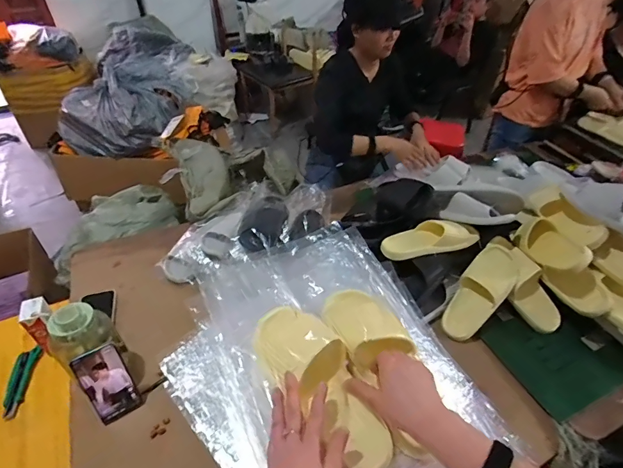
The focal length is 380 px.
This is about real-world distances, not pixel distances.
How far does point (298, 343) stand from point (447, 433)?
0.221 meters

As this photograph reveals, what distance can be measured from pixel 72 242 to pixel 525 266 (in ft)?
4.596

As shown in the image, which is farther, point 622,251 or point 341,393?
point 622,251

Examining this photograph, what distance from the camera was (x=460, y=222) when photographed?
0.994 meters

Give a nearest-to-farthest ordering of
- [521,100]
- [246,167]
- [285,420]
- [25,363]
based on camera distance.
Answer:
[285,420] → [25,363] → [246,167] → [521,100]

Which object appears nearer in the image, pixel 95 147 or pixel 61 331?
pixel 61 331

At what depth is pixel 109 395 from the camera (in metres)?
0.748

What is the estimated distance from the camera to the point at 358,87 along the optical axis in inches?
58.88

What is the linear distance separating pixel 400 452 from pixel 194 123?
238.6 cm

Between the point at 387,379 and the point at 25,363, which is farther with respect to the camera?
the point at 25,363

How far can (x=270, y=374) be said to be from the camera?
53.5 centimetres

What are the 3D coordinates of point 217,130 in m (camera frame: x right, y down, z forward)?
(-0.634, -0.700, 2.575)

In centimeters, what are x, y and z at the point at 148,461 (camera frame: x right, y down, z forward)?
(-29.8, 41.9, 70.4)

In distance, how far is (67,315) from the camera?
2.285ft

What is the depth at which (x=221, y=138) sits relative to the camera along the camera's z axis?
260.7cm

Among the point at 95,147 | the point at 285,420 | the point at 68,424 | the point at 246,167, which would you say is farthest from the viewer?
the point at 95,147

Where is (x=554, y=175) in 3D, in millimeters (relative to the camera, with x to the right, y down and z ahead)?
(798, -192, 1210)

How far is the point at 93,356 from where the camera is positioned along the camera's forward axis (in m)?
0.712

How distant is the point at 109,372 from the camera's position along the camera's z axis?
731 millimetres

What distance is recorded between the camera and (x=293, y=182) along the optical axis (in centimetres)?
142.1

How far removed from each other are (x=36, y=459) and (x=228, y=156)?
121.8 cm

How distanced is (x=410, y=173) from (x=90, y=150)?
1827 mm

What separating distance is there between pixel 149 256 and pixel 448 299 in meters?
0.840
